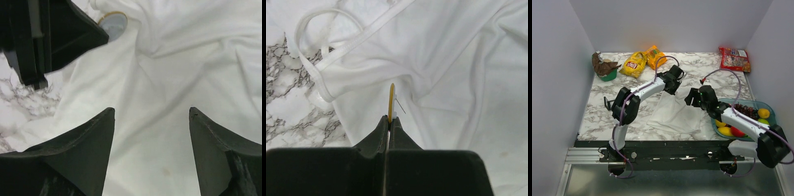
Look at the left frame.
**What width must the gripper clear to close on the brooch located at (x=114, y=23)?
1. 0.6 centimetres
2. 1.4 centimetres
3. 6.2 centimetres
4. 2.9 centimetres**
4

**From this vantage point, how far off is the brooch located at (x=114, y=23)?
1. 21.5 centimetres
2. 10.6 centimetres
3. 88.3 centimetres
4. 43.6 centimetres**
1

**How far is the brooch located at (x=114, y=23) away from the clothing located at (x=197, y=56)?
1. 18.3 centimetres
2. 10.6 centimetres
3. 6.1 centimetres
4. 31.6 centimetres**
2

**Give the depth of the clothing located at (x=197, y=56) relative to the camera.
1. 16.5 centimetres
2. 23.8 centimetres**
2

